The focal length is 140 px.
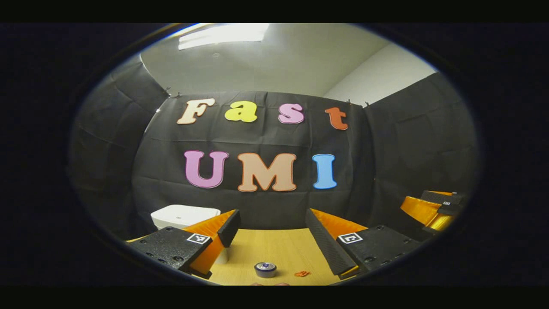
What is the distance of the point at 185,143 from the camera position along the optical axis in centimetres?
78.0

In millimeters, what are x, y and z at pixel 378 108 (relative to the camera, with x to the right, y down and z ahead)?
(837, -433, 776)

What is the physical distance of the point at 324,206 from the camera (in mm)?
776

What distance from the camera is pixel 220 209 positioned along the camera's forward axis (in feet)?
2.386

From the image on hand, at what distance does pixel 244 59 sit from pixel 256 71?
34.3 centimetres

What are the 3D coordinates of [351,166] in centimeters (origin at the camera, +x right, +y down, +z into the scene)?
(51.8, 7.9, 80.6)

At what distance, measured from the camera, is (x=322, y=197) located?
2.570 ft

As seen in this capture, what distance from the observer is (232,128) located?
0.856 metres

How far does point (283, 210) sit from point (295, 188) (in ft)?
0.586

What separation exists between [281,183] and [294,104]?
67.8 centimetres

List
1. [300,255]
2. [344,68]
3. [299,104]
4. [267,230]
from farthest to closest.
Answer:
[344,68], [299,104], [267,230], [300,255]

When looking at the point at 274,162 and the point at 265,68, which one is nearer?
the point at 274,162

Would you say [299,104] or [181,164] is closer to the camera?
[181,164]

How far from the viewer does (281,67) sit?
1.705 meters

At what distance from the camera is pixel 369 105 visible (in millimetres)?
861

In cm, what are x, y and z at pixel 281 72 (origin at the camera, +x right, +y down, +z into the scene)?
(11.9, -154.7, 182.1)

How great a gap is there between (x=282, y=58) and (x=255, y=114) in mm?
1469

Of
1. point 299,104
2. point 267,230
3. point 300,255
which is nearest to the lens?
point 300,255

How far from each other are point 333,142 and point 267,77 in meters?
1.838

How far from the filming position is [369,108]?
85.4 centimetres

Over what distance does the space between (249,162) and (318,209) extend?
0.555m

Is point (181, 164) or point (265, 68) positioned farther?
point (265, 68)

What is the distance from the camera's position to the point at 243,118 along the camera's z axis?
885mm
